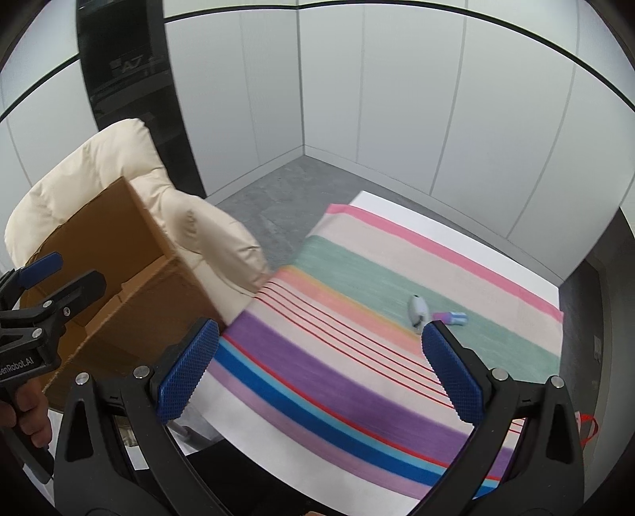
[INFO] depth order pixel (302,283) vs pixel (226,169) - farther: pixel (226,169)
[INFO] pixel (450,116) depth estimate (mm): 821
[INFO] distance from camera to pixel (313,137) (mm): 1451
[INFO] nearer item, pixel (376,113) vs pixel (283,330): pixel (283,330)
